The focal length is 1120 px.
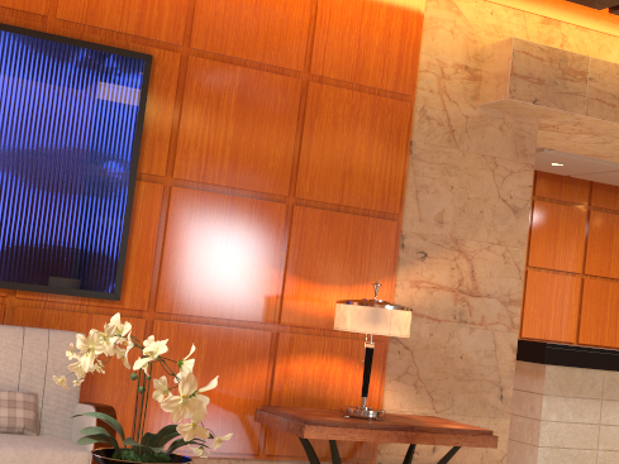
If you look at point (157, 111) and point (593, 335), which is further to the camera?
point (593, 335)

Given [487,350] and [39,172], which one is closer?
[39,172]

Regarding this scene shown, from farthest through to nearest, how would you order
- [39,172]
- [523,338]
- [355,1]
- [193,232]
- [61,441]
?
[523,338], [355,1], [193,232], [39,172], [61,441]

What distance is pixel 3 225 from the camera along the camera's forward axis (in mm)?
6303

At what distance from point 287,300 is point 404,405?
1114 mm

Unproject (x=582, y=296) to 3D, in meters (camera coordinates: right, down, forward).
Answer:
(3.16, 0.75, 12.79)

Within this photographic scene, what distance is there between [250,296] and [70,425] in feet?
4.49

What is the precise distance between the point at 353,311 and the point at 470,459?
1809mm

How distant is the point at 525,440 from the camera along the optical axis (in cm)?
996

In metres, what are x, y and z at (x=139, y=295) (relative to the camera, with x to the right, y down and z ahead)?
(-0.99, 0.37, 6.66)

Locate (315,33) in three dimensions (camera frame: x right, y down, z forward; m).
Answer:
(0.04, -1.27, 7.16)

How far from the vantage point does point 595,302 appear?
12864 mm

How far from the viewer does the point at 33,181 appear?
6.37 metres

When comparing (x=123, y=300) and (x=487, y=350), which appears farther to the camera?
(x=487, y=350)

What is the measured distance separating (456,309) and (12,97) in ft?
10.5

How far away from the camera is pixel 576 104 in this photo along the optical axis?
7.62 metres

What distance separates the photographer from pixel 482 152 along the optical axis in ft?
25.3

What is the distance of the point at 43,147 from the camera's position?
21.0 ft

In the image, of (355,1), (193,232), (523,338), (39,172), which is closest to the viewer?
(39,172)

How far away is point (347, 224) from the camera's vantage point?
284 inches

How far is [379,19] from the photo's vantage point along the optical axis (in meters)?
7.35

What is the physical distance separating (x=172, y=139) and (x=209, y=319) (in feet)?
3.63

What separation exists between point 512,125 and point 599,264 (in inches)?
219
